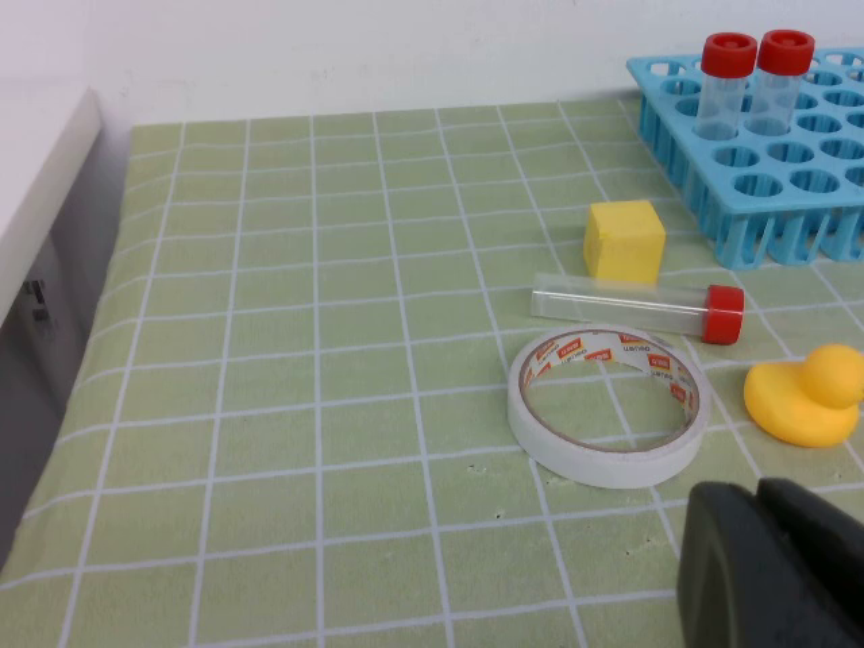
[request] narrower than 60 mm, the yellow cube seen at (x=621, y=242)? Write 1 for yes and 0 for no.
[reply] 1
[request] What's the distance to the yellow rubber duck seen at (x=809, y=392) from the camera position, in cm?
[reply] 37.0 cm
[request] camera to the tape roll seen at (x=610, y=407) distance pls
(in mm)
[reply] 400 mm
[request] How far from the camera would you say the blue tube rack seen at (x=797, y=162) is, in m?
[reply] 0.497 m
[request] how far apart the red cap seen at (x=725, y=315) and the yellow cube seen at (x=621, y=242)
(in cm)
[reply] 6.9 cm
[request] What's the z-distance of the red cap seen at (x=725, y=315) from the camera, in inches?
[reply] 16.6 in
